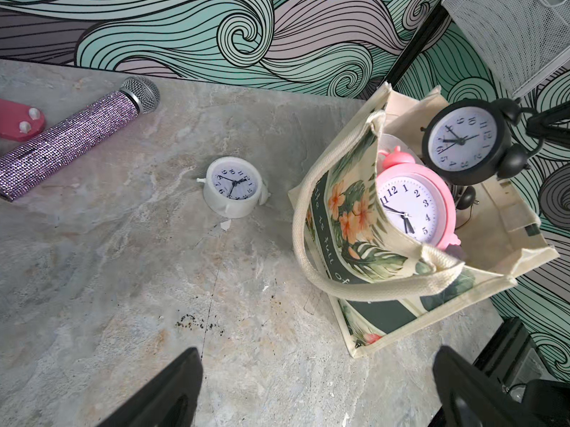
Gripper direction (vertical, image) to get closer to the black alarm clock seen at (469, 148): up.
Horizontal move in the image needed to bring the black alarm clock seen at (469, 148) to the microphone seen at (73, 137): left.
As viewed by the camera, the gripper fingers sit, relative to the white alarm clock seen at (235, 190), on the right.
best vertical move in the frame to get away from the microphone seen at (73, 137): down
